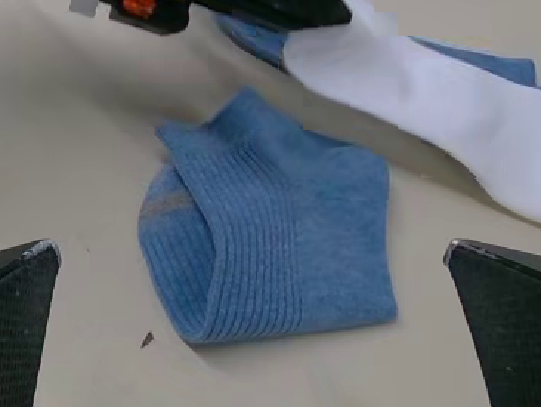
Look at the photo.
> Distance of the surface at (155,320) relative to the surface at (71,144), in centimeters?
9.6cm
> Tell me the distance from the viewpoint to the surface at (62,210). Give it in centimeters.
23.7cm
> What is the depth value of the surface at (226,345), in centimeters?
21.6cm
